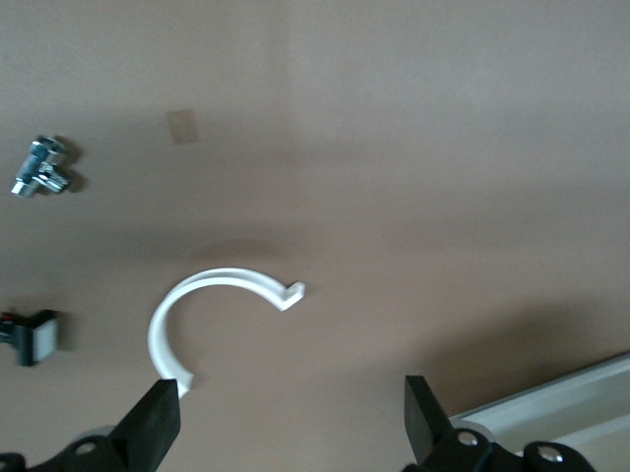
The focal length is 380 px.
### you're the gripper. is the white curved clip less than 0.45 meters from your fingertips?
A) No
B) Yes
B

